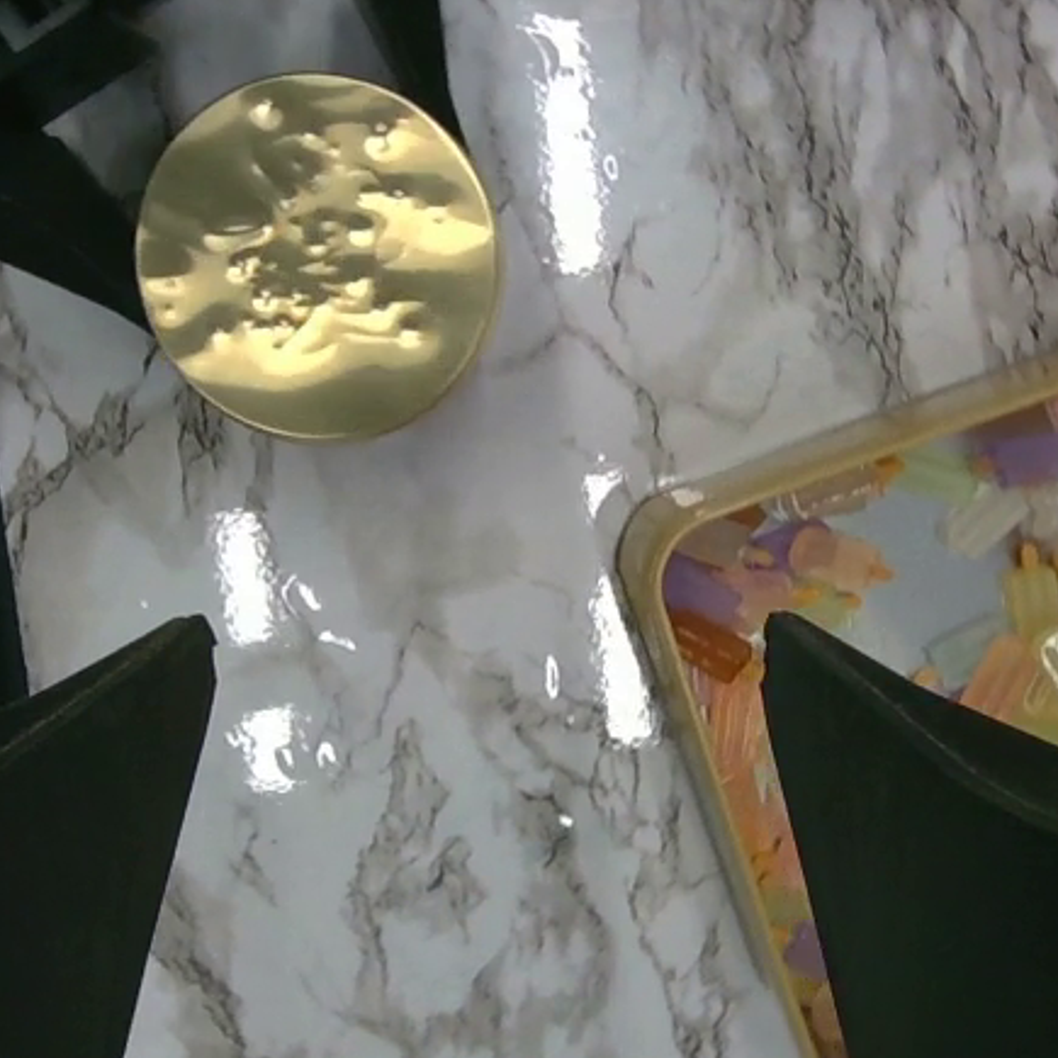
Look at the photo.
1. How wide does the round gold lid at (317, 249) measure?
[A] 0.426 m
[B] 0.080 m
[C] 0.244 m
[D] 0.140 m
[B] 0.080 m
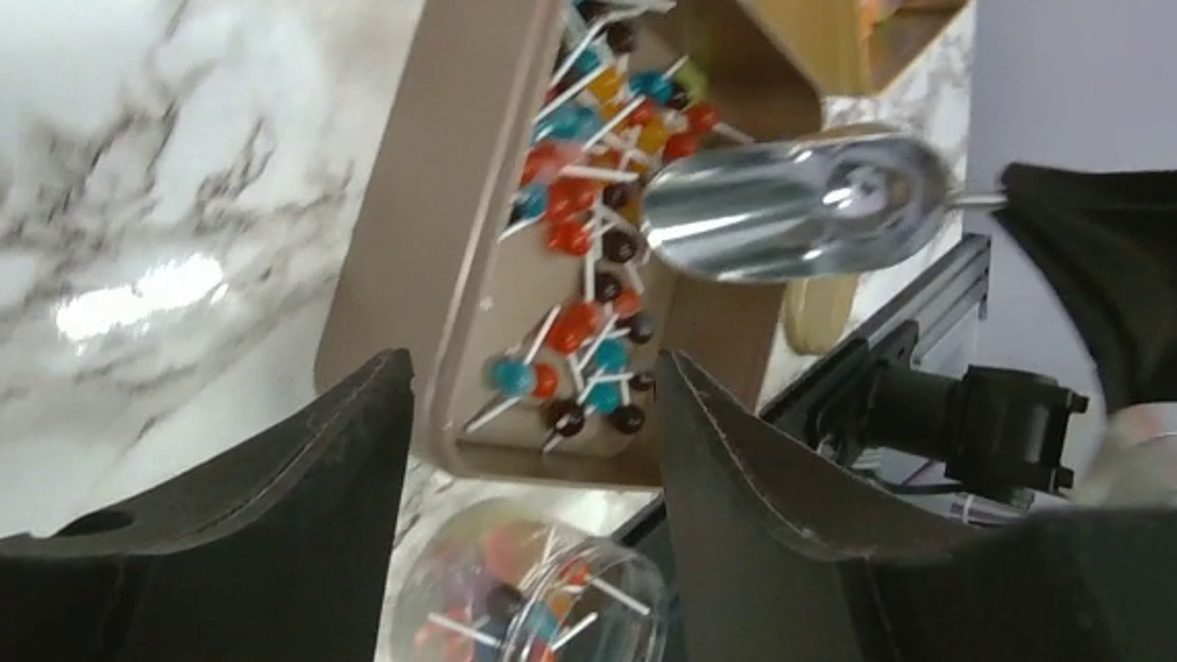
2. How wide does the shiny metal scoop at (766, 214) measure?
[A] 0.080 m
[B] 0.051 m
[B] 0.051 m
